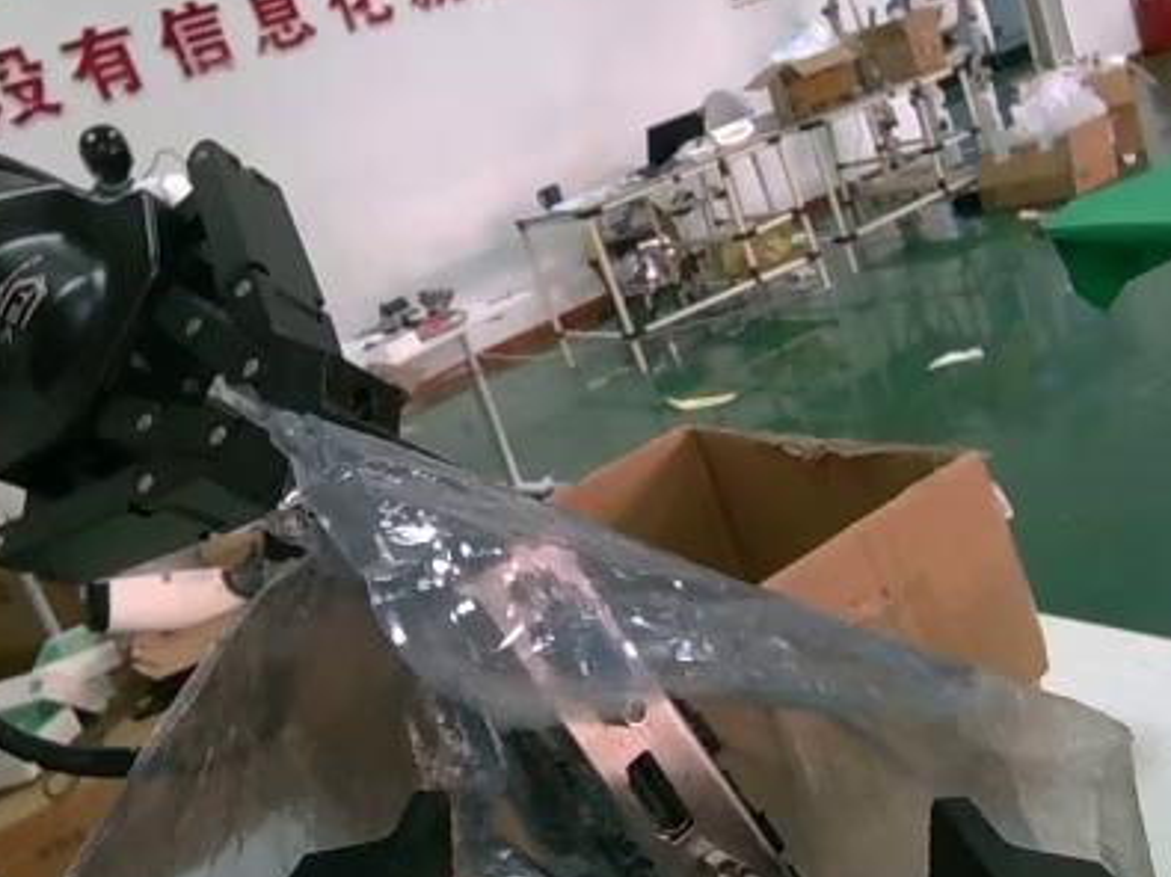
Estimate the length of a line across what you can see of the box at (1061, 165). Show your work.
True size: about 55.4 cm
Opposite edges: (982, 192), (1114, 148)
Size in pixels = sqrt((1114 - 982)^2 + (192 - 148)^2) = 139 px
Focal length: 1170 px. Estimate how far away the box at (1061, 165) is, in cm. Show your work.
Depth = focal length * true size / size in pixels = 1170 * 55.4 / 139 = 466.3 cm
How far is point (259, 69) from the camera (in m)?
4.886
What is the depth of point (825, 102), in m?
4.916
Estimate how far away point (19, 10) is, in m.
4.450
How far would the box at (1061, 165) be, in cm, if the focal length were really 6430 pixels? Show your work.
Depth = focal length * true size / size in pixels = 6430 * 55.4 / 139 = 2562.7 cm
